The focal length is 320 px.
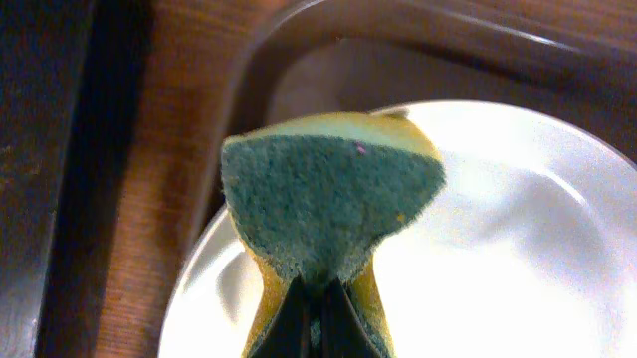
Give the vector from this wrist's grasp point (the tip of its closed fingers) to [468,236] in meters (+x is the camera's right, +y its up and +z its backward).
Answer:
(0.057, 0.012, -0.027)

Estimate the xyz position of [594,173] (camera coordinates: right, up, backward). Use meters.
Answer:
(0.097, 0.002, -0.113)

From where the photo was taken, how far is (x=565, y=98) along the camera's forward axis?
12.8 centimetres

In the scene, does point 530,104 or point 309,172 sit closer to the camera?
point 309,172

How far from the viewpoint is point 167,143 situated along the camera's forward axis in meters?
0.132

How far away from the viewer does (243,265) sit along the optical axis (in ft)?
0.393

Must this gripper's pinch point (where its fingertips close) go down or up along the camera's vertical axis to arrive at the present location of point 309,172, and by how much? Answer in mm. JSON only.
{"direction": "up", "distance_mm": 35}

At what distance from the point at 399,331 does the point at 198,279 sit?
0.080m

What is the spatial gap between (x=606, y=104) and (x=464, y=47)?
63mm

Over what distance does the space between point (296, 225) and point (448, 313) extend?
3.33 inches

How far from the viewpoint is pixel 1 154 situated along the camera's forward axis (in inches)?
5.04

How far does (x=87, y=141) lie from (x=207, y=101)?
5.2 cm

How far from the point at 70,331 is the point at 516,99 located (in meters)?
0.208

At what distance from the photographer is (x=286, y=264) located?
83mm

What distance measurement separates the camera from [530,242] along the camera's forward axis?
0.123 metres

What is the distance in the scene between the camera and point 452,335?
0.128 meters

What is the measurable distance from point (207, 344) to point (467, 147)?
0.391 feet

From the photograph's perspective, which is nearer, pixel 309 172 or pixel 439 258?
pixel 309 172

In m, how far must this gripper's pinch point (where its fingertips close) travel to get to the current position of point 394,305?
0.046

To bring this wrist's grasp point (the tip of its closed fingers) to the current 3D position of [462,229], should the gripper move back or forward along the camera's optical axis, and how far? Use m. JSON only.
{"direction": "forward", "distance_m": 0.027}

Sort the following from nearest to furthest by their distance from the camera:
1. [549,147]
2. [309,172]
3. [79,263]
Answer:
[309,172] → [549,147] → [79,263]

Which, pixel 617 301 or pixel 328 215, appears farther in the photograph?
pixel 617 301

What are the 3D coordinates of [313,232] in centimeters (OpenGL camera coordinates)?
(-0.2, -1.3, -8.0)

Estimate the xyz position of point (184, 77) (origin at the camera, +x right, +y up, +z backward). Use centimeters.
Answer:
(-5.4, 4.1, -12.9)

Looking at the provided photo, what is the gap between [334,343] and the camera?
6.4cm

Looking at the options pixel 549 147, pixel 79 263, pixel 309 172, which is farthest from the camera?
pixel 79 263

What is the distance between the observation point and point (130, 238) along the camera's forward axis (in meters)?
0.135
